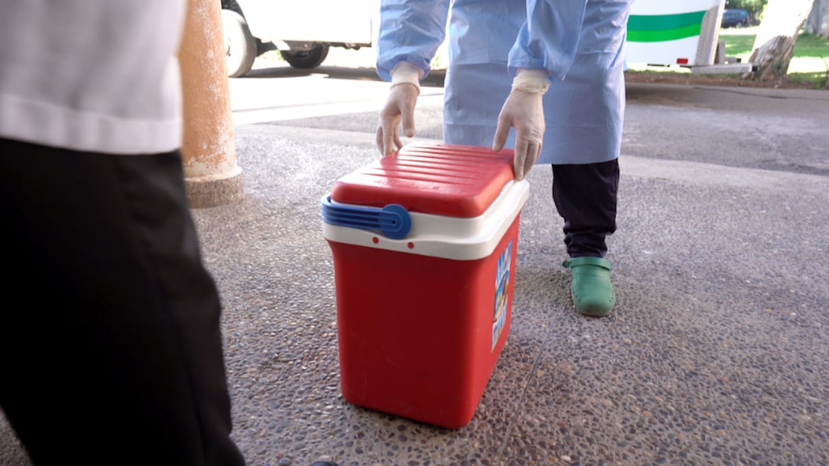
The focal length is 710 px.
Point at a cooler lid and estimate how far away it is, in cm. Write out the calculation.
Location: (430, 180)
Edges: (330, 191), (513, 173)
Apparent span = sqrt((513 - 330)^2 + (191 - 173)^2) = 184 px
True span: about 28.3 cm
Depth = focal length * true span / apparent span = 710 * 28.3 / 184 = 109.2 cm
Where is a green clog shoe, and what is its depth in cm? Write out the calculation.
Location: (591, 285)
Edges: (583, 257), (601, 316)
Apparent span = sqrt((601 - 583)^2 + (316 - 257)^2) = 62 px
True span: about 13.9 cm
Depth = focal length * true span / apparent span = 710 * 13.9 / 62 = 159.2 cm
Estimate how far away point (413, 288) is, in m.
1.095
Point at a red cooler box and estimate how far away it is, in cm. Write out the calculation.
Location: (423, 278)
Edges: (409, 418), (438, 144)
Apparent span = sqrt((438 - 409)^2 + (418 - 144)^2) = 276 px
True span: about 43.4 cm
Depth = focal length * true span / apparent span = 710 * 43.4 / 276 = 111.6 cm
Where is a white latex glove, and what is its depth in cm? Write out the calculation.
Location: (524, 119)
Edges: (515, 180), (530, 69)
Apparent span = sqrt((530 - 515)^2 + (180 - 69)^2) = 112 px
True span: about 19.8 cm
Depth = focal length * true span / apparent span = 710 * 19.8 / 112 = 125.5 cm
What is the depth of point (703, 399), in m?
1.288
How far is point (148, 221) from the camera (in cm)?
61.5
